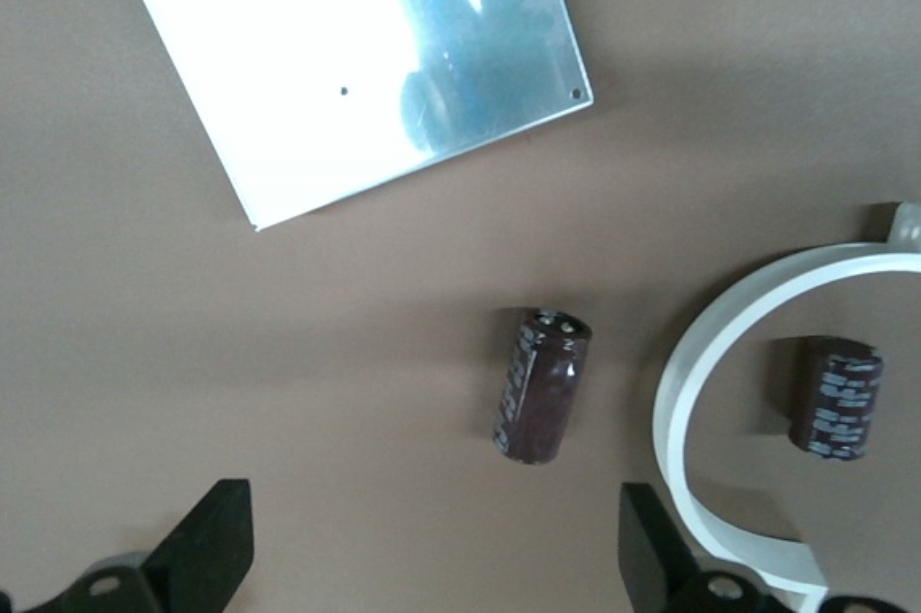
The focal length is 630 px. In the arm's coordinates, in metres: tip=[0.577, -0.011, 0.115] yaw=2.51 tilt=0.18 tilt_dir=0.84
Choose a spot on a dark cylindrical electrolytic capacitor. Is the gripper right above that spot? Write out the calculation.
Dark cylindrical electrolytic capacitor: pixel (550, 352)
Going straight down, the gripper lands at: (456, 344)
Error right in the picture ≈ 0.040 m
Error up in the picture ≈ 0.007 m
Picture right, in the arm's axes = (cos(yaw), sin(yaw)) = (cos(2.51), sin(2.51)) = (-0.807, 0.590)
Picture up, in the arm's axes = (-sin(yaw), cos(yaw)) = (-0.590, -0.807)
Move = error right * picture right + error up * picture up = 0.040 * (-0.807, 0.590) + 0.007 * (-0.590, -0.807) = (-0.036, 0.018) m
New position = tip + move = (0.577, -0.011) + (-0.036, 0.018) = (0.541, 0.007) m
Length of the move = sqrt((-0.036)^2 + 0.018^2) = 0.040 m
Lined up (within 0.02 m)? 0.040 >= 0.02, so no
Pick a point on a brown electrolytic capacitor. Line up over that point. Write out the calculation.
Brown electrolytic capacitor: pixel (833, 413)
Going straight down, the gripper lands at: (456, 344)
Error right in the picture ≈ 0.158 m
Error up in the picture ≈ -0.022 m
Picture right, in the arm's axes = (cos(yaw), sin(yaw)) = (cos(2.51), sin(2.51)) = (-0.807, 0.590)
Picture up, in the arm's axes = (-sin(yaw), cos(yaw)) = (-0.590, -0.807)
Move = error right * picture right + error up * picture up = 0.158 * (-0.807, 0.590) + (-0.022) * (-0.590, -0.807) = (-0.115, 0.111) m
New position = tip + move = (0.577, -0.011) + (-0.115, 0.111) = (0.462, 0.100) m
Length of the move = sqrt((-0.115)^2 + 0.111^2) = 0.160 m
Lined up already (within 0.02 m)? 0.160 >= 0.02, so no
